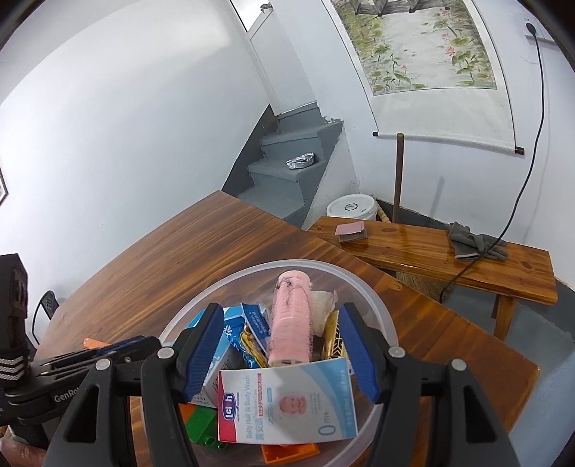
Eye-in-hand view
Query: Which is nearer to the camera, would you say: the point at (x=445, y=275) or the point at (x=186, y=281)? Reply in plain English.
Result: Out of the point at (x=445, y=275) and the point at (x=186, y=281), closest to the camera is the point at (x=186, y=281).
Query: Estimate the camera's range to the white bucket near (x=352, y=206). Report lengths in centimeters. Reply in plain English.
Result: The z-distance from the camera to the white bucket near (x=352, y=206) is 130.2 cm.
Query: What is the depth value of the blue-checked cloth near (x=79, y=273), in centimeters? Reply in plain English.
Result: I don't see any blue-checked cloth in this image.
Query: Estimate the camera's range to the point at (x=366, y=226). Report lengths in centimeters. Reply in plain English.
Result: From where the picture was taken, the point at (x=366, y=226) is about 88.1 cm away.
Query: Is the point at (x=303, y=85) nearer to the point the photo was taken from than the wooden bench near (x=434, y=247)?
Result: Nope
